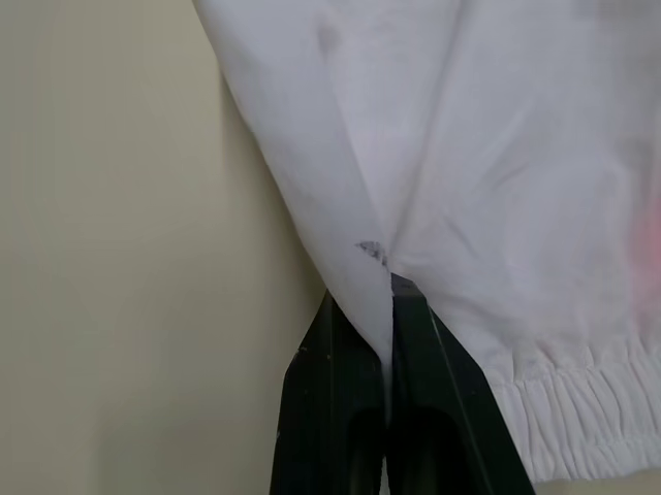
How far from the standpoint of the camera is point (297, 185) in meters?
0.074

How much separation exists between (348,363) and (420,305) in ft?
0.051

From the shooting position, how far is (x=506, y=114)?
99 mm

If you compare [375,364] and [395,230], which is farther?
[395,230]

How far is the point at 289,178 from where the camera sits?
2.95 inches

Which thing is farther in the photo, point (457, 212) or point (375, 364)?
point (457, 212)

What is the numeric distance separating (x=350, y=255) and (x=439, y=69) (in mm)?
59

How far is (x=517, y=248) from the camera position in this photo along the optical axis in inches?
3.80

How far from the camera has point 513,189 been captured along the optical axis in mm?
98

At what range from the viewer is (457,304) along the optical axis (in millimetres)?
90

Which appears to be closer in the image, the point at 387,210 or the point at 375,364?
the point at 375,364

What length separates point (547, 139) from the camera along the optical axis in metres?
0.102

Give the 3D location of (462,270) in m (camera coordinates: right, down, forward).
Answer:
(0.030, 0.005, 0.090)

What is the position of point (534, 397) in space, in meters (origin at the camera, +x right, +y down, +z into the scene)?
(0.048, 0.034, 0.092)

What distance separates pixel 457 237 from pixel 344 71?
45mm

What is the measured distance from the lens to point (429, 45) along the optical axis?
3.92 inches

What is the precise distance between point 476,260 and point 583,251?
3.1 centimetres

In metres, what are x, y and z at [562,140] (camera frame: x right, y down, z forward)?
(0.061, -0.027, 0.104)

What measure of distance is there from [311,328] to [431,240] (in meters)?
0.038

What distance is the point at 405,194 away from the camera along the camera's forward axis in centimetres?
9.1

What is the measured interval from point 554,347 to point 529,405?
0.58 inches
